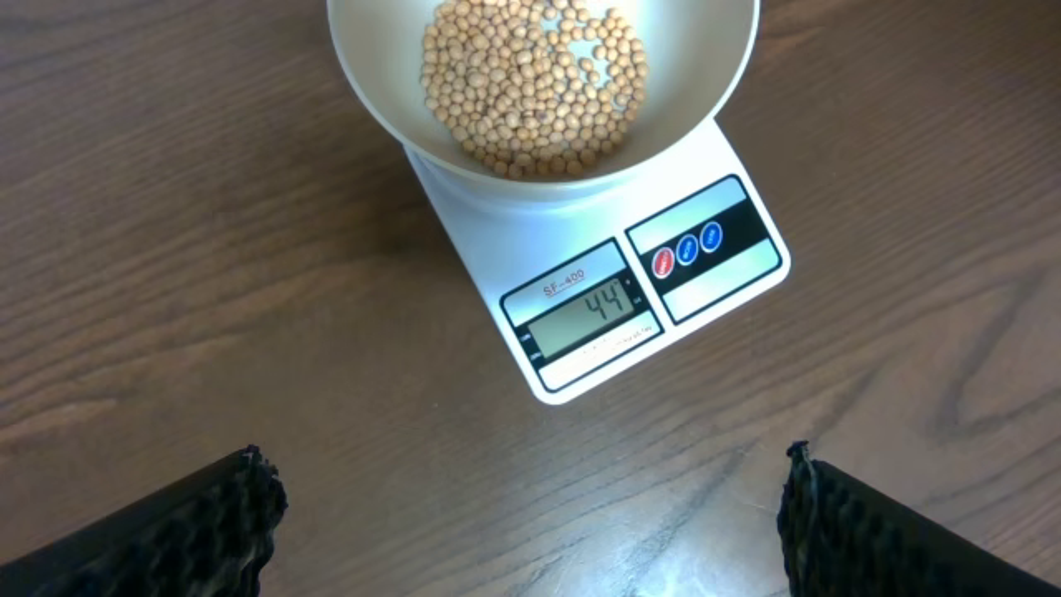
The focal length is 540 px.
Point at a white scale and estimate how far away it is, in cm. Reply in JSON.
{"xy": [609, 272], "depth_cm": 27.3}
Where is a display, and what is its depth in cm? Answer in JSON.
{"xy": [602, 307], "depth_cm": 27.2}
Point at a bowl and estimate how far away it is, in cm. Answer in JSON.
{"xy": [693, 32], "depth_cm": 24.0}
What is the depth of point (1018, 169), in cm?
30.0
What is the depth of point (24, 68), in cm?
31.2
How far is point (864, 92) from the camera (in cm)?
30.8
